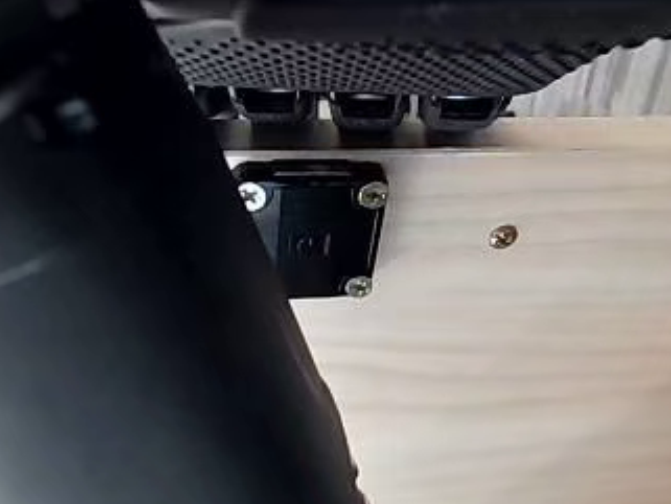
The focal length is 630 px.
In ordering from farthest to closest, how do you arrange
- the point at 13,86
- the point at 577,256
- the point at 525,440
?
the point at 525,440 → the point at 577,256 → the point at 13,86

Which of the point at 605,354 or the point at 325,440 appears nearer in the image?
the point at 325,440

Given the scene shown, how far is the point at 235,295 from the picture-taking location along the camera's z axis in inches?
2.68

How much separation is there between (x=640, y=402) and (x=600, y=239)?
0.097 m

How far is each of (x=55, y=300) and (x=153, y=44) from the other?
2.5 centimetres

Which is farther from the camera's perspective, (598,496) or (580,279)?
(598,496)

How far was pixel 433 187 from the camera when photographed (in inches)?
7.04

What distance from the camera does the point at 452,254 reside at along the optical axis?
0.194m

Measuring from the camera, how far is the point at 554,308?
22.2 cm

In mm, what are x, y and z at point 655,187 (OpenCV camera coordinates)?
(102, -21, 199)

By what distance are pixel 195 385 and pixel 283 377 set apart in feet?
0.043

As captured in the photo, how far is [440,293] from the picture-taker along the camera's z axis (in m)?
0.203

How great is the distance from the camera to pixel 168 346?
6.2 cm

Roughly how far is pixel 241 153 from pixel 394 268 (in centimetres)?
6.5

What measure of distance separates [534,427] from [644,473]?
0.245 feet

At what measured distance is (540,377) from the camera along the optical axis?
242 mm

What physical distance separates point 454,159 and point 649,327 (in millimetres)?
119

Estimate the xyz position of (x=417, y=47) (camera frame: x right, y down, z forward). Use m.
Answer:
(0.010, -0.024, 0.074)

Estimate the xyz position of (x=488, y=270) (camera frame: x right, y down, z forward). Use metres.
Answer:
(0.049, 0.006, 0.203)

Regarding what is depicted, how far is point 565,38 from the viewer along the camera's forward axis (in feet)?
0.234

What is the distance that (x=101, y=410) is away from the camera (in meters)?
0.061

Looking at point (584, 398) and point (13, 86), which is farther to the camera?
point (584, 398)

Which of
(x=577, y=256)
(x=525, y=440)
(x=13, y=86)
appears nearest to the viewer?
(x=13, y=86)
